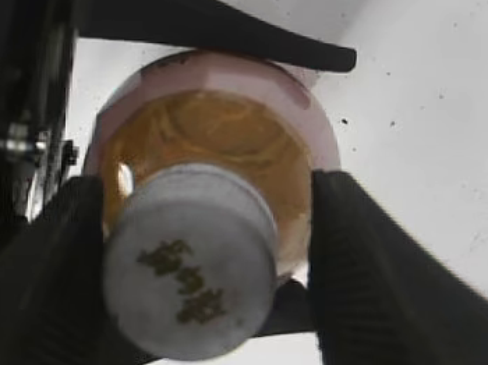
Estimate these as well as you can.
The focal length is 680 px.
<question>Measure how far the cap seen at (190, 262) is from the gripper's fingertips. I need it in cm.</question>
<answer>1.8 cm</answer>
